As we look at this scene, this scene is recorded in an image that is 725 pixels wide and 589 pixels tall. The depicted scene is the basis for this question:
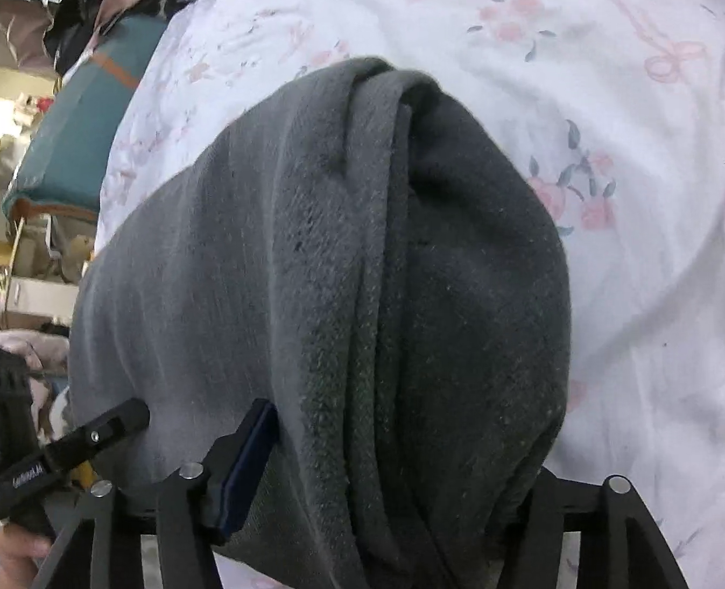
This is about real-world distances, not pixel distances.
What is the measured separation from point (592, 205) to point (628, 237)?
1.8 centimetres

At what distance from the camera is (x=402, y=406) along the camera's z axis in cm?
8.2

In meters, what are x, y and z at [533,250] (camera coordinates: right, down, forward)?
(0.045, -0.012, 0.079)

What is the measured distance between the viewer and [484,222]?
8.4cm

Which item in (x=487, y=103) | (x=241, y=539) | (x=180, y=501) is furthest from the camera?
(x=487, y=103)

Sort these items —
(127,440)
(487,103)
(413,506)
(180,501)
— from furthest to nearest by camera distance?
(127,440), (487,103), (413,506), (180,501)

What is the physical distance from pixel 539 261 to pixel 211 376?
0.392 ft

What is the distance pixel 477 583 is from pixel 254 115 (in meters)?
0.187

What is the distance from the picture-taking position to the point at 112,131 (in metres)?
0.481

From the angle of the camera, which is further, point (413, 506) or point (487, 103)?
point (487, 103)

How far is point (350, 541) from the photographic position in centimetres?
7.1

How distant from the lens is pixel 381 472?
7.9 cm

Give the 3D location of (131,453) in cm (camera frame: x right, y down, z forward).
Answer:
(-14.0, 9.2, 14.6)

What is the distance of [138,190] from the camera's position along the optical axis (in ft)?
1.214

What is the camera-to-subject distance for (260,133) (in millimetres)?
105

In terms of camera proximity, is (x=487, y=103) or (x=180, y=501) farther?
(x=487, y=103)

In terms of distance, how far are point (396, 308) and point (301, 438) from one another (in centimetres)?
4.0

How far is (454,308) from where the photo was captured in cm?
8.0

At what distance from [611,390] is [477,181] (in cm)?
8.0

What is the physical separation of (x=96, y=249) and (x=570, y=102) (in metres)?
0.605

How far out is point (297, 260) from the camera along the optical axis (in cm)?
7.8

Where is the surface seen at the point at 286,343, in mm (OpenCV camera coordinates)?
(-19, 12, 79)

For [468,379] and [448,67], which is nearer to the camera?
[468,379]
